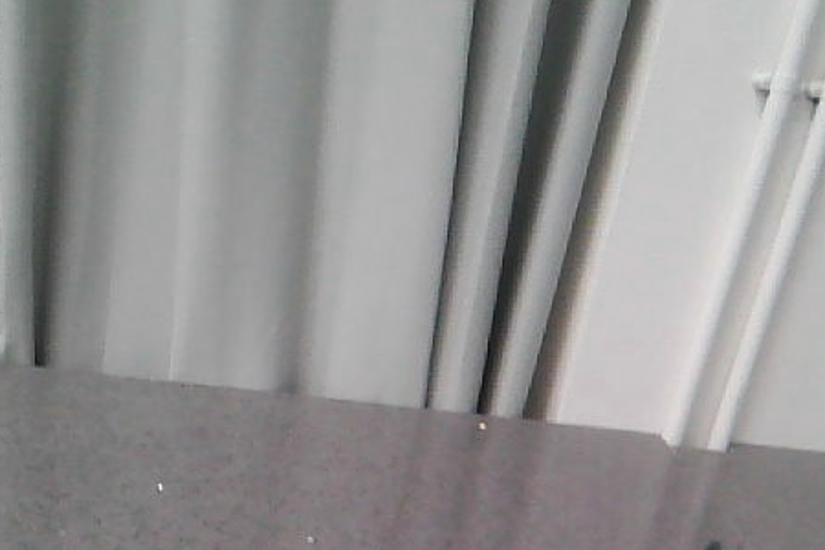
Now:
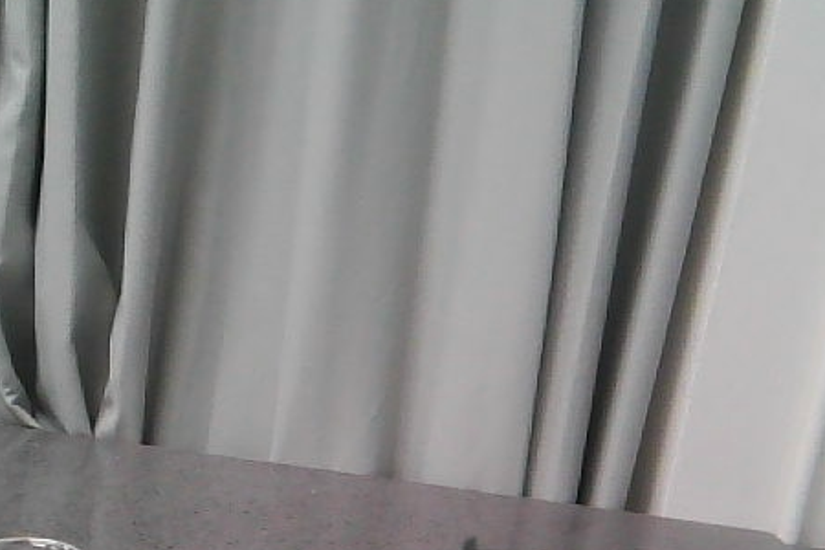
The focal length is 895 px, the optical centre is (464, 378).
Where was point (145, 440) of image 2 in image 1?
[37, 361]
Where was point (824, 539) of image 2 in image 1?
[706, 439]
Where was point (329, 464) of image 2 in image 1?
[230, 381]
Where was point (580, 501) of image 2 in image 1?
[480, 408]
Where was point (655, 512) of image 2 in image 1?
[551, 417]
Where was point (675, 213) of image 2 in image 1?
[576, 126]
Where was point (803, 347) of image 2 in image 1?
[696, 261]
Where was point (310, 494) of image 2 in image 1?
[211, 419]
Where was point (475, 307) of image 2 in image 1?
[373, 223]
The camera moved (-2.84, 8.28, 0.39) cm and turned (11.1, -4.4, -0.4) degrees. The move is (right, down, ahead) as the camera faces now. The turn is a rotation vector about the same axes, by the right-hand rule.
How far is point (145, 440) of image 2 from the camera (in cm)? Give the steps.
In image 1: (37, 361)
Lens distortion: small
With the camera's turn undone = (37, 361) rotated by (-11.1, 4.4, 0.4) degrees = (113, 531)
Parallax in y = 531 - 440 = 91 px
Pixels from centre = 531 - 378 = 153 px
Depth = (focal length × move down - pixels from centre × move ahead) / parallax = (895 × 8.28 - 153 × 0.39) / 91 = (7410.6 - 59.67) / 91 = 7350.93 / 91 = 80.8 cm
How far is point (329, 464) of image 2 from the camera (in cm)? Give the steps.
In image 1: (230, 381)
Lens distortion: small
With the camera's turn undone = (230, 381) rotated by (-11.1, 4.4, 0.4) degrees = (298, 554)
Parallax in y = 554 - 464 = 90 px
Pixels from centre = 554 - 378 = 176 px
Depth = (focal length × move down - pixels from centre × move ahead) / parallax = (895 × 8.28 - 176 × 0.39) / 90 = (7410.6 - 68.64) / 90 = 7341.96 / 90 = 81.6 cm
